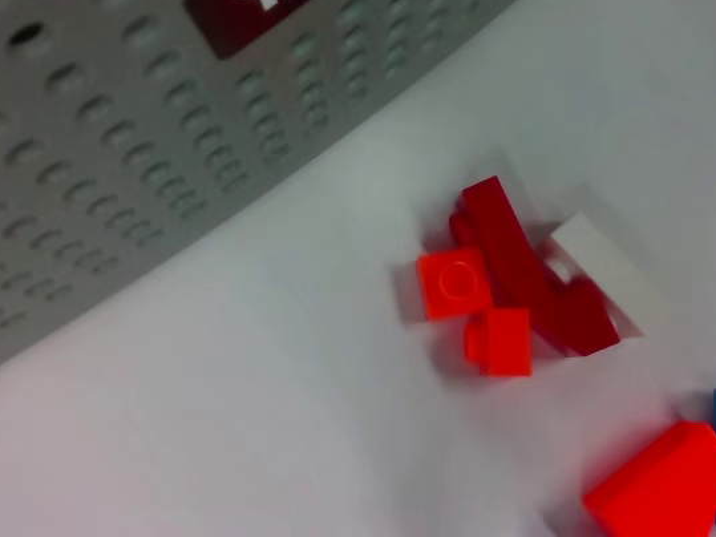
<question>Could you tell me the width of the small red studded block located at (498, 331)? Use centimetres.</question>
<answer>1.4</answer>
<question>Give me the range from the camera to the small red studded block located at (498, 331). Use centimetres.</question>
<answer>18.4</answer>
